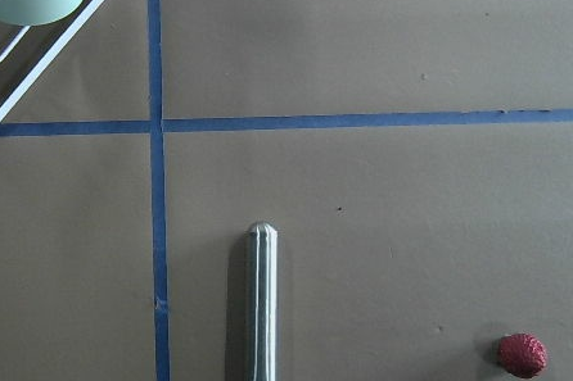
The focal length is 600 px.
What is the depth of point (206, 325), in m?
0.438
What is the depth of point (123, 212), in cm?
44.4
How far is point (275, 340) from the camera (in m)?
0.424
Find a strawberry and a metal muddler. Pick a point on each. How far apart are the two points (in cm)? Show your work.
Strawberry: at (522, 355), depth: about 41.6 cm
Metal muddler: at (260, 363), depth: about 41.9 cm
Offset across the image: about 18.3 cm
Depth offset = 41.9 - 41.6 = 0.3 cm
Distance = sqrt(offset across the image^2 + depth offset^2) = sqrt(18.3^2 + 0.3^2) = 18.3 cm
